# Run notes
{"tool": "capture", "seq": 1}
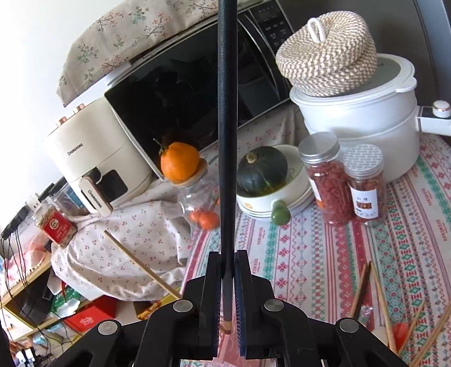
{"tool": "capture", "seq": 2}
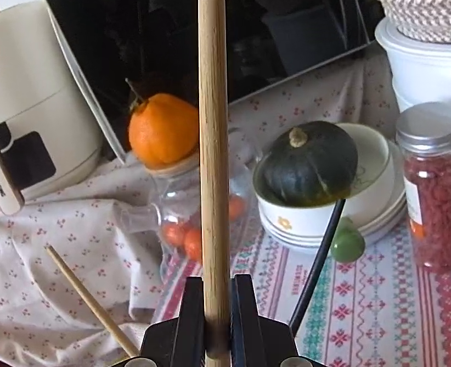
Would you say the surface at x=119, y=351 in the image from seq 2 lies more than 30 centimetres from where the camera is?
yes

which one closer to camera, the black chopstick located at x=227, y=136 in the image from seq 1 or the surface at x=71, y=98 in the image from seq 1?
The black chopstick located at x=227, y=136 in the image from seq 1, it seems.

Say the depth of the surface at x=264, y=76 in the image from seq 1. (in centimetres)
Looks like 52 centimetres.

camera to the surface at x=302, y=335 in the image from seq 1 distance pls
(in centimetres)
Roughly 6 centimetres from the viewpoint.

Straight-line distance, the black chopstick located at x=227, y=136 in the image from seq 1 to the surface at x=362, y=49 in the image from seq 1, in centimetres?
I get 30 centimetres.

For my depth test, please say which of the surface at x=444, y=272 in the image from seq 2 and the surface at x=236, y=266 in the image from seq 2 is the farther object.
The surface at x=236, y=266 in the image from seq 2.

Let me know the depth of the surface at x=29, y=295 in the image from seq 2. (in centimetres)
Approximately 56 centimetres.

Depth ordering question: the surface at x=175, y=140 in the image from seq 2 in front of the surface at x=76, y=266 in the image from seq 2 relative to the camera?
yes

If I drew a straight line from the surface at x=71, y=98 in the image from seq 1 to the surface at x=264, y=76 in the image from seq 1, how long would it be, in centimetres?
It comes to 43 centimetres.

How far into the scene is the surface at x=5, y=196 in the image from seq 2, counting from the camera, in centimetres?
Around 50 centimetres.

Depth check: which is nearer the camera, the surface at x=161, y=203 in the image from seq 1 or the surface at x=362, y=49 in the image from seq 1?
The nearer one is the surface at x=362, y=49 in the image from seq 1.

